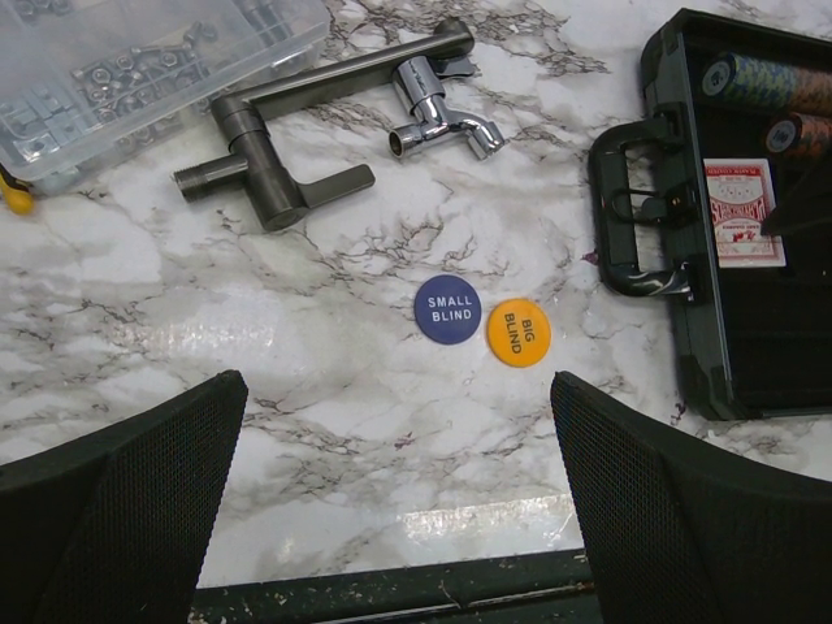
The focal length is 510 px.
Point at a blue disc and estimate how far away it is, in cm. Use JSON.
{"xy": [447, 310], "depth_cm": 34.7}
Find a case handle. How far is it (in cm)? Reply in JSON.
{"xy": [637, 208], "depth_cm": 40.7}
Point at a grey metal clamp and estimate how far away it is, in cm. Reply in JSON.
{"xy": [264, 174], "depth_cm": 30.4}
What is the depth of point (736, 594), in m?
0.067
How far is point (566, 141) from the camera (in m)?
0.404
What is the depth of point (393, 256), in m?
0.346
